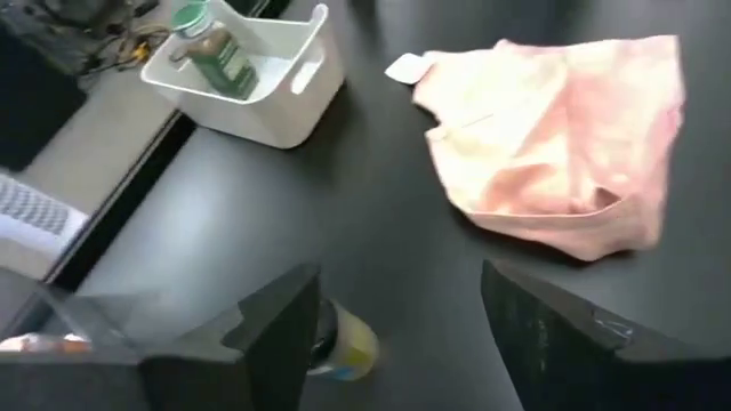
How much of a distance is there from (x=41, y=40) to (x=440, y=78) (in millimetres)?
2935

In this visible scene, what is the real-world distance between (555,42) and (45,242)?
152.3 centimetres

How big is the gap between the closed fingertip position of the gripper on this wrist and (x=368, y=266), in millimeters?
207

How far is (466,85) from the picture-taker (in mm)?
364

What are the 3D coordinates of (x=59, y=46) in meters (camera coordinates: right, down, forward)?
(-2.027, -1.068, 2.403)

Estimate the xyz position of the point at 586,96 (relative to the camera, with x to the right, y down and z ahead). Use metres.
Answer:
(0.192, -0.099, 0.323)

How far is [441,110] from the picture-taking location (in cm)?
35.8

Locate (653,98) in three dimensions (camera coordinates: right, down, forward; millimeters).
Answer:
(238, -92, 306)

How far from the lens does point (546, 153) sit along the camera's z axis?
28.1 centimetres

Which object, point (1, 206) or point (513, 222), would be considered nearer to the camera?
point (513, 222)

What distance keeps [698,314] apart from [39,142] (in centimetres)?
284.6

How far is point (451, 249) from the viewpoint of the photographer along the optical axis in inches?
11.84

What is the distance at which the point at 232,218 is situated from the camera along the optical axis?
38.1cm

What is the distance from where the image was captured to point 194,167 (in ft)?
1.420

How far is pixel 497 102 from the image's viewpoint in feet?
1.117

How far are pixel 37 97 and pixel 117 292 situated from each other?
237.4 centimetres

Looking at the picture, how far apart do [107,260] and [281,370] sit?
1.390 ft

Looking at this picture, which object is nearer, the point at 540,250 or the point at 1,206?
the point at 540,250

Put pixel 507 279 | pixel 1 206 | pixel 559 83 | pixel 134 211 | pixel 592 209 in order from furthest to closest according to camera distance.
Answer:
1. pixel 1 206
2. pixel 134 211
3. pixel 559 83
4. pixel 592 209
5. pixel 507 279

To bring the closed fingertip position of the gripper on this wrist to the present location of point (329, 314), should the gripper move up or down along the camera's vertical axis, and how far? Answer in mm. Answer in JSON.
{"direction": "down", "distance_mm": 38}

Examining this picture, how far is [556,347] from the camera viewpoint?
0.069 metres

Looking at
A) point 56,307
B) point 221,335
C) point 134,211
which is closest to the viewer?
point 221,335

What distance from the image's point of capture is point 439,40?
0.420 meters

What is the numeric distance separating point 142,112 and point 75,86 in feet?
1.738

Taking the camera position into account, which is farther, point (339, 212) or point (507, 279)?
point (339, 212)

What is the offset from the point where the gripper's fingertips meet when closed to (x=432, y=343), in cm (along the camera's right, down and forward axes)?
(3.7, 8.0, 16.2)

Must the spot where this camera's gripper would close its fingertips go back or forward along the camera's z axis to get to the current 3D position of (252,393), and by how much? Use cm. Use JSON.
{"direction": "back", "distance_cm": 4.8}
